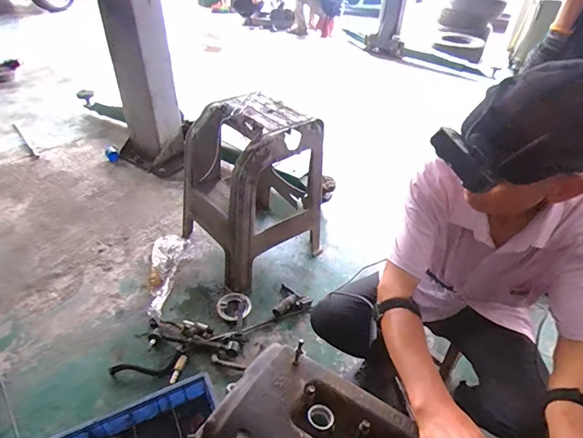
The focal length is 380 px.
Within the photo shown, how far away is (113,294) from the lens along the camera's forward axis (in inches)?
53.79

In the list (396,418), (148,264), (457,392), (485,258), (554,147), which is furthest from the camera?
(148,264)

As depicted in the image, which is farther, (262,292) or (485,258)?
(262,292)

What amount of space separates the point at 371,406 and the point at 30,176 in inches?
68.97

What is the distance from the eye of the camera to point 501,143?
49.6 cm

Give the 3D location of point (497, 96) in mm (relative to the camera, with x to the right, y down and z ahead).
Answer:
(288, -171, 538)

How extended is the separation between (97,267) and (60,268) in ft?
0.409

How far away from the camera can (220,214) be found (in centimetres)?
140.6

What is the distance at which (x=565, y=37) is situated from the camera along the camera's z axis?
115.1 cm

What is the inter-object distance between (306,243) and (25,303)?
1.045 meters

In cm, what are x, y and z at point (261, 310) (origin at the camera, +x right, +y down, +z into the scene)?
(-10.5, 32.2, 135.8)

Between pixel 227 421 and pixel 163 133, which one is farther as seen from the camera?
pixel 163 133

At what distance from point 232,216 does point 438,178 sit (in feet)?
2.328

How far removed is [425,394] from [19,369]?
3.868ft

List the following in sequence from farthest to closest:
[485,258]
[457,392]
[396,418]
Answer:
[457,392], [485,258], [396,418]

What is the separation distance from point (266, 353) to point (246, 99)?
982 millimetres

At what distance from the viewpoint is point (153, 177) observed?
1.852 metres

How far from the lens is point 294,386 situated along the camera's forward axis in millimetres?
562

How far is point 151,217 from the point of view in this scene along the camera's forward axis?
1645 mm

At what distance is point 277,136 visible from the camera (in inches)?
48.74

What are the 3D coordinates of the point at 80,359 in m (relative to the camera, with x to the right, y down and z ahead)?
(-0.634, 0.424, 1.155)

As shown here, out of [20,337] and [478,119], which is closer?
[478,119]

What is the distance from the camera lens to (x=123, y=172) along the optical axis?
1.833 metres
